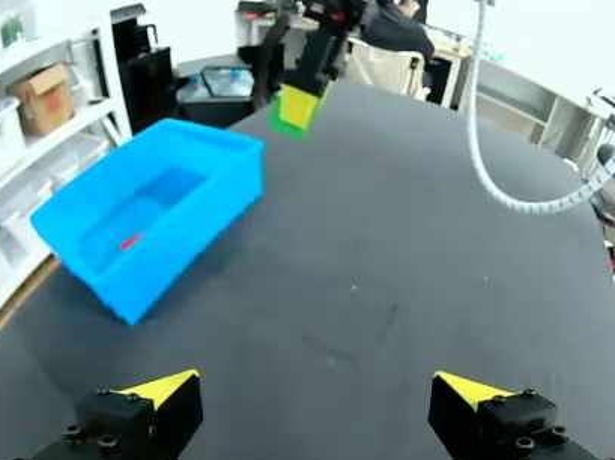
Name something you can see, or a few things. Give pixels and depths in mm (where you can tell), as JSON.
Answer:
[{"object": "blue plastic box", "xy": [161, 278], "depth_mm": 266}, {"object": "red cube", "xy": [130, 241]}, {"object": "green cube", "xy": [283, 122]}]

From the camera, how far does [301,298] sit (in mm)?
278

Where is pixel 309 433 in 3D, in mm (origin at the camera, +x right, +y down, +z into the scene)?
(0, 143, 190)

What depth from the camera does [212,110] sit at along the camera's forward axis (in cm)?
112.2

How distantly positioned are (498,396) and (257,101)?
1310 mm

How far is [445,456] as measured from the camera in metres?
0.175

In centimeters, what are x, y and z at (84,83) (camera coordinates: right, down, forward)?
(-103.5, -71.4, 109.9)

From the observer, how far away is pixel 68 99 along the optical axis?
0.953m

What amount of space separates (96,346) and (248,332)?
0.470 ft

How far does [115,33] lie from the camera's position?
119.9 cm

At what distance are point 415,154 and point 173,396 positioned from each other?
49.6cm

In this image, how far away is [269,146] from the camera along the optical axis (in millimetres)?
477

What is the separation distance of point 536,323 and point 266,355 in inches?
10.84

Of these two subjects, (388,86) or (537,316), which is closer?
(537,316)

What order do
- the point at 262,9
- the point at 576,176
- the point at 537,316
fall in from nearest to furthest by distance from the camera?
the point at 537,316, the point at 576,176, the point at 262,9

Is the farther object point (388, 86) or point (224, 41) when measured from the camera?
point (224, 41)

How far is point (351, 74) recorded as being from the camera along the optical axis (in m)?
1.696

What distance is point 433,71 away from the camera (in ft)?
6.452
